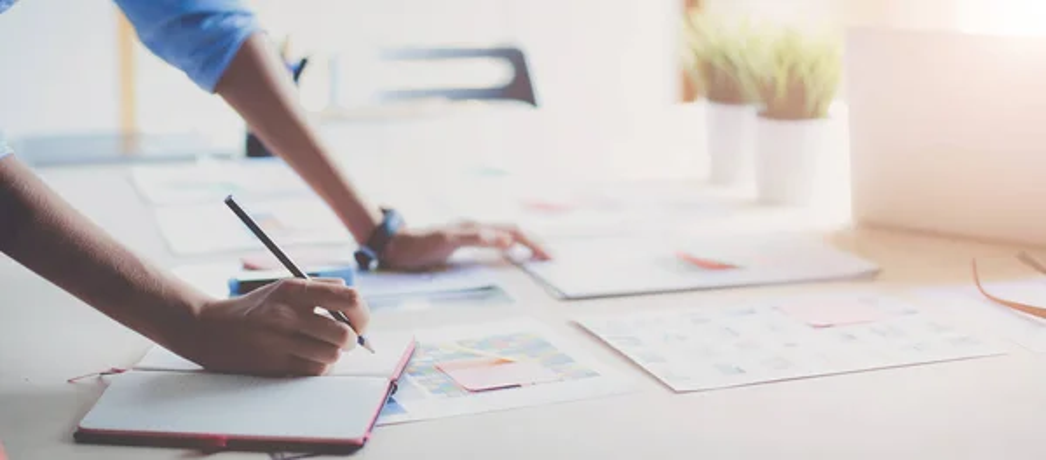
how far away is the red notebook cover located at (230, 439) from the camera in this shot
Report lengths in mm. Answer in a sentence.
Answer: The red notebook cover located at (230, 439) has a depth from the camera of 1065 mm.
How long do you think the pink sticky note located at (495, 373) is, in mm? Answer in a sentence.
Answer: Judging from the image, the pink sticky note located at (495, 373) is about 81 mm long.
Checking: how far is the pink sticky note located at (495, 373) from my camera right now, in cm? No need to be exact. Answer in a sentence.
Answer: The range from the camera to the pink sticky note located at (495, 373) is 119 cm.
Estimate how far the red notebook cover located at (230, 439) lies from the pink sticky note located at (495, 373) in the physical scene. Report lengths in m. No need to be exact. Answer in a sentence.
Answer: The distance separating the pink sticky note located at (495, 373) and the red notebook cover located at (230, 439) is roughly 0.20 m.
